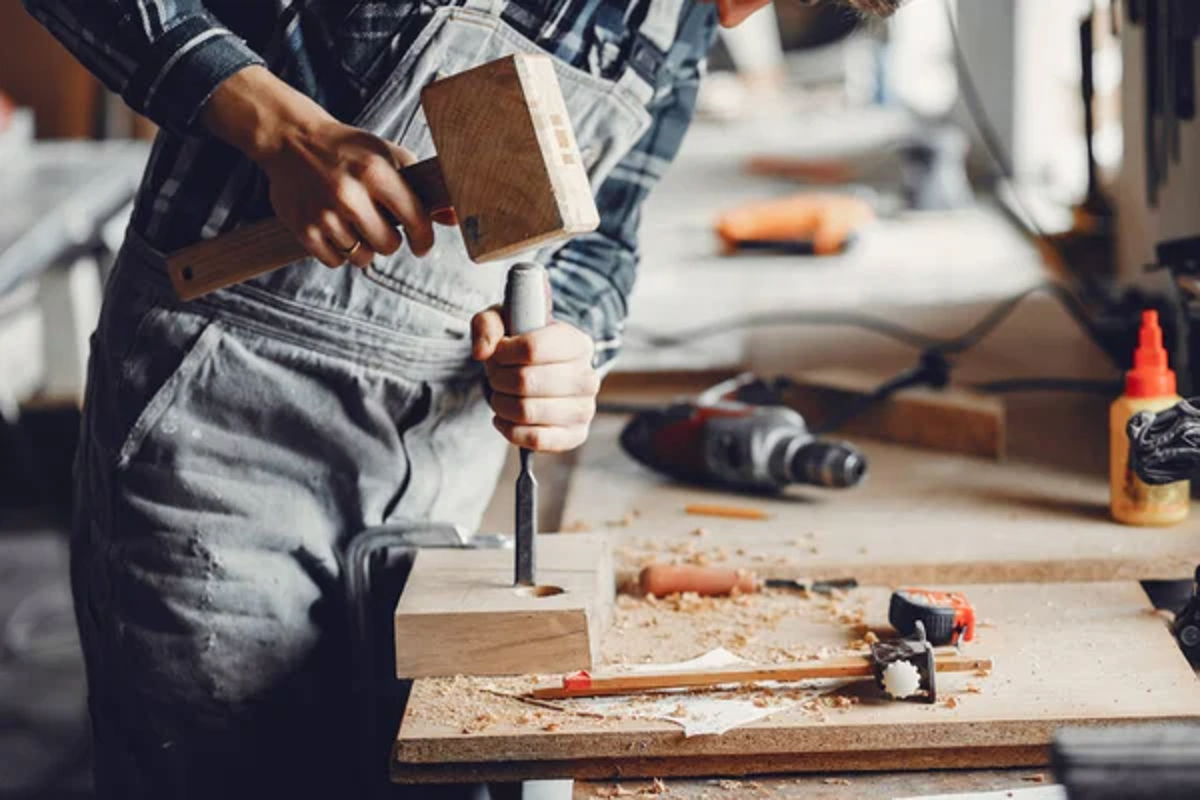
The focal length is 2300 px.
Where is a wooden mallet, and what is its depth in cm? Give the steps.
Location: (465, 175)
Endpoints: (173, 283), (573, 131)
Apparent size = sqrt((573 - 173)^2 + (283 - 131)^2) = 428 px
Physical size ≈ 31.5 cm
Distance = focal length * physical size / apparent size = 2300 * 31.5 / 428 = 169.3 cm
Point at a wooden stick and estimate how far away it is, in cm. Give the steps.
Location: (733, 677)
Endpoints: (533, 693), (989, 661)
Apparent size = sqrt((989 - 533)^2 + (693 - 661)^2) = 457 px
Physical size ≈ 34.4 cm
Distance = focal length * physical size / apparent size = 2300 * 34.4 / 457 = 173.1 cm
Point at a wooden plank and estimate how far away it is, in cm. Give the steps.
Location: (711, 765)
Endpoints: (393, 777), (1047, 759)
Apparent size = sqrt((1047 - 393)^2 + (777 - 759)^2) = 654 px
Physical size ≈ 48.1 cm
Distance = focal length * physical size / apparent size = 2300 * 48.1 / 654 = 169.2 cm
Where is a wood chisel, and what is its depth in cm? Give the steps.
Location: (525, 323)
Endpoints: (525, 263), (525, 583)
Apparent size = 583 - 263 = 320 px
Physical size ≈ 25.1 cm
Distance = focal length * physical size / apparent size = 2300 * 25.1 / 320 = 180.4 cm
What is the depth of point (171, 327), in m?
1.93
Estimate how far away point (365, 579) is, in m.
1.99
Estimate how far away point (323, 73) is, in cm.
188.8
